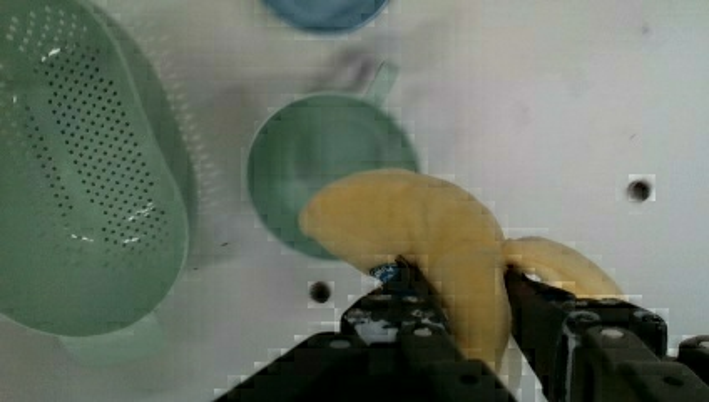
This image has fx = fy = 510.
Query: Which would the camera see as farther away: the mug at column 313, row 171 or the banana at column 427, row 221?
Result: the mug
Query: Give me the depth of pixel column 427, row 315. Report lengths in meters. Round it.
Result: 0.12 m
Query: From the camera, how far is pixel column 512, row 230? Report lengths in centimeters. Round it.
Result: 40 cm
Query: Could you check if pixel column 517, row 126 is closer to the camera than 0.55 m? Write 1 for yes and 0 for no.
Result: 1
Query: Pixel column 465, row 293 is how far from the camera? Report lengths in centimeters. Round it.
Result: 15 cm
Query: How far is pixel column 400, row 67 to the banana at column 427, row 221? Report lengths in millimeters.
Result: 255 mm
